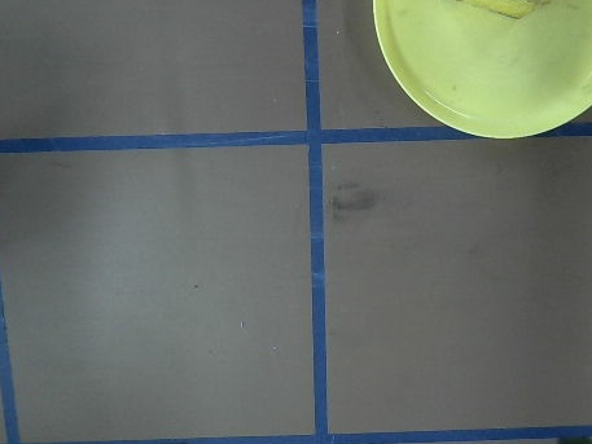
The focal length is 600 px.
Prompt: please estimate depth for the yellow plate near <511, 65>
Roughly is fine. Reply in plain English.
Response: Estimated at 17 inches.

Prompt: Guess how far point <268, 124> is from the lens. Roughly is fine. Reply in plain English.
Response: It's about 17 inches away.

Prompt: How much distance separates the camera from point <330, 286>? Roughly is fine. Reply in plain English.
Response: The depth is 18 inches.

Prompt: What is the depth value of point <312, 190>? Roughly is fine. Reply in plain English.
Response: Estimated at 17 inches.

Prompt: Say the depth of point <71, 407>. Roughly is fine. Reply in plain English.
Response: 19 inches, roughly.

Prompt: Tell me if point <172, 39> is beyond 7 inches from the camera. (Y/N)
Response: Y

